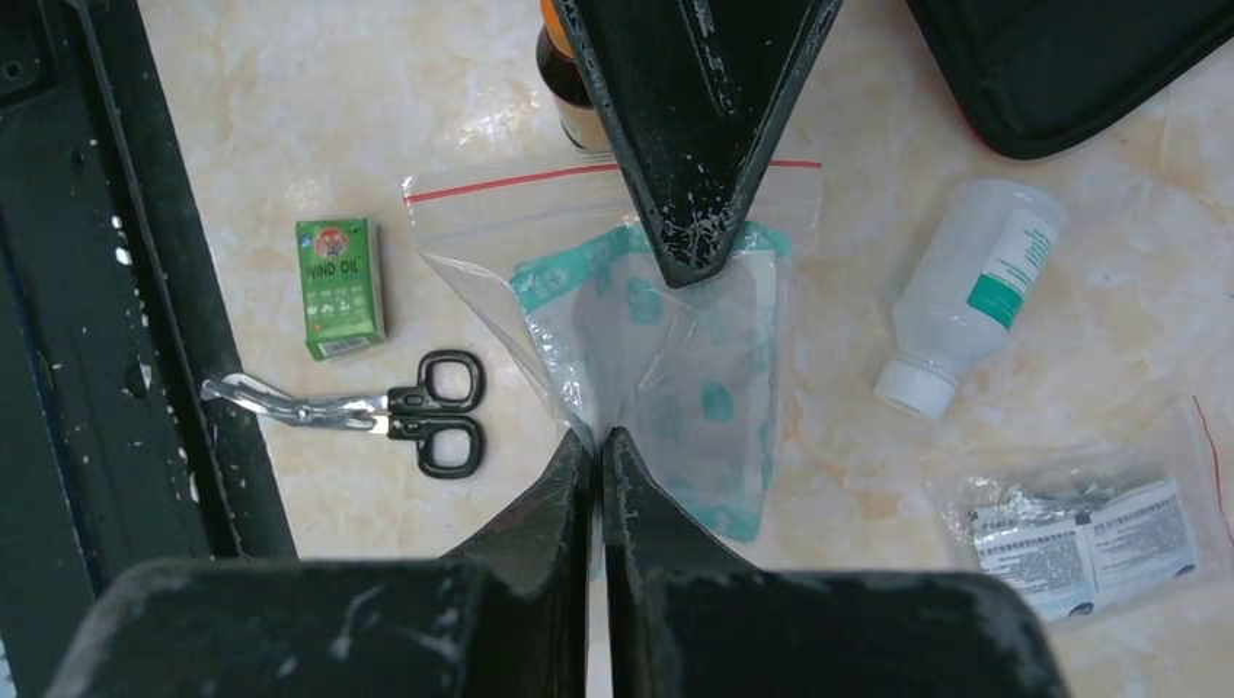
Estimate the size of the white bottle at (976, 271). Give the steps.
Real size ≈ 10.1 cm
Endpoints: (905, 409), (1021, 185)
Size in the image = √((1021 - 905)² + (409 - 185)²) = 252 px
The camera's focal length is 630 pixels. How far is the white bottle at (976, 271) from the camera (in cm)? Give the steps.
Depth = focal length · real size / size in the image = 630 · 10.1 / 252 = 25.2 cm
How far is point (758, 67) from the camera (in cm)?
11.8
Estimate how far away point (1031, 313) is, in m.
0.289
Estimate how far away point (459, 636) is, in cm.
3.2
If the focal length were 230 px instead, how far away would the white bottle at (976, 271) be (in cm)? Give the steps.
Depth = focal length · real size / size in the image = 230 · 10.1 / 252 = 9.2 cm
